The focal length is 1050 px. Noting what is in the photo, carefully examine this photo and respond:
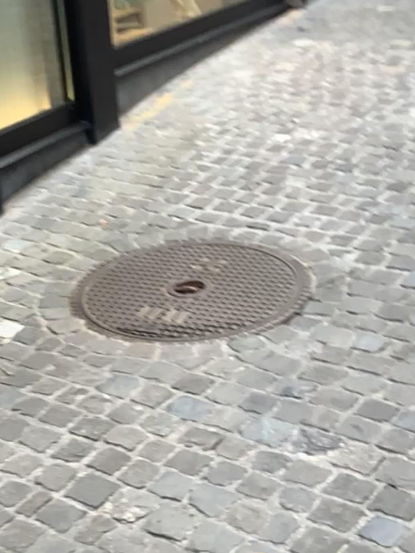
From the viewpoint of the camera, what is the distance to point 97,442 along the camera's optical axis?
255 cm

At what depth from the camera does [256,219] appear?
3848 millimetres

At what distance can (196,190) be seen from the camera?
13.6 feet

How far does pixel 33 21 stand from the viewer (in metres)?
4.50

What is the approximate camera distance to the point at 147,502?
2.32 meters

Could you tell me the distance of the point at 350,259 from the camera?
3495mm

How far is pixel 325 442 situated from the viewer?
8.25 ft

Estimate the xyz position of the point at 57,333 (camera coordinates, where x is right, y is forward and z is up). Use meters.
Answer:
(-0.45, 3.12, -0.17)

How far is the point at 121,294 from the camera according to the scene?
3.34 meters

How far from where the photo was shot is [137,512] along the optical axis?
2.29 m
